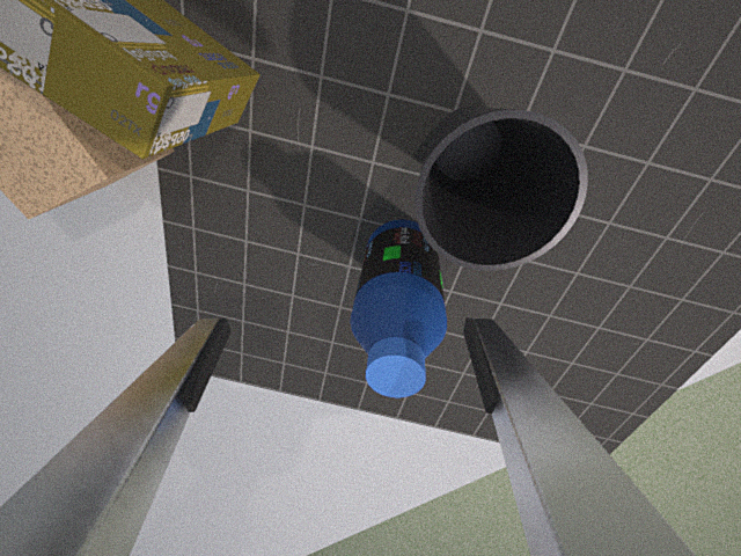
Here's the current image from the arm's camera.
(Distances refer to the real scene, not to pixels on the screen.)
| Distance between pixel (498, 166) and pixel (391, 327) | 134mm |
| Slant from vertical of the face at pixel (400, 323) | 31° |
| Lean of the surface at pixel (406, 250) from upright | 0° |
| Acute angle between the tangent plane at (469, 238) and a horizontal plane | 84° |
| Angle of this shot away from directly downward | 32° |
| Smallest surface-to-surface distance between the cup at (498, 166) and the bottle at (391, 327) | 29mm |
